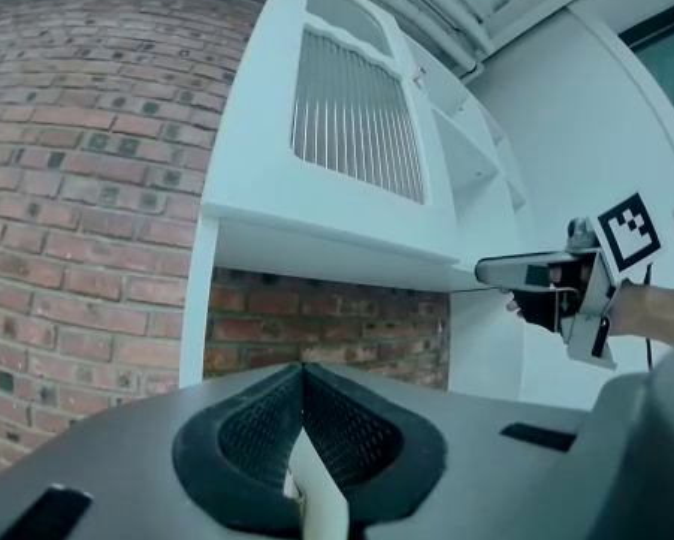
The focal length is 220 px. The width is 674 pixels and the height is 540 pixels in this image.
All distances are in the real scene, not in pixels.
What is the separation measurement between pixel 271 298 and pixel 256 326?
0.067 m

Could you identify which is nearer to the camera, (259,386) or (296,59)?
(259,386)

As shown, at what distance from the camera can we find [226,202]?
13.3 centimetres

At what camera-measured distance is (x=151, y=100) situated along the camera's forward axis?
1.094ft

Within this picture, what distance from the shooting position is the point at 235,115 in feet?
0.465

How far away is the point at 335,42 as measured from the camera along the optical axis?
0.778 ft

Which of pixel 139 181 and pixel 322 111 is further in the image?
pixel 139 181

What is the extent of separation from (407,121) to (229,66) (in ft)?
1.858

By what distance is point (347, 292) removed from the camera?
0.574m

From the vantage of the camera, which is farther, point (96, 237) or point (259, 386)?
point (96, 237)

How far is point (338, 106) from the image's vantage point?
21.9 cm

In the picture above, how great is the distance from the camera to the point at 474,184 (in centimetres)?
62.4

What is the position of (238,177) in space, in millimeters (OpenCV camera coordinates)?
(-68, -65, 140)

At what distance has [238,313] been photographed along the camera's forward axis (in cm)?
41.9

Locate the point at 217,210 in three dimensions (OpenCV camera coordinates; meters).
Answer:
(-0.080, -0.040, 0.134)

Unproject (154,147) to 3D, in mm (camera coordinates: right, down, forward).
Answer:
(-380, -259, 342)

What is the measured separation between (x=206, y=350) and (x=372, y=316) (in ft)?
1.364

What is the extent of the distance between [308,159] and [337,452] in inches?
8.09

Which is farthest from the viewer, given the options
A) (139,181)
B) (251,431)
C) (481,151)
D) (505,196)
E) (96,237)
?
(505,196)

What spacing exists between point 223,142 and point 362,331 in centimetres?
53.9

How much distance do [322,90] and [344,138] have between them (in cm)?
6.7

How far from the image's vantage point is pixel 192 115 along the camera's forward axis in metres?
0.391

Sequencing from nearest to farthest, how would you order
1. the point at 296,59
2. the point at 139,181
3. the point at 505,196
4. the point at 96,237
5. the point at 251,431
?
the point at 251,431, the point at 296,59, the point at 96,237, the point at 139,181, the point at 505,196
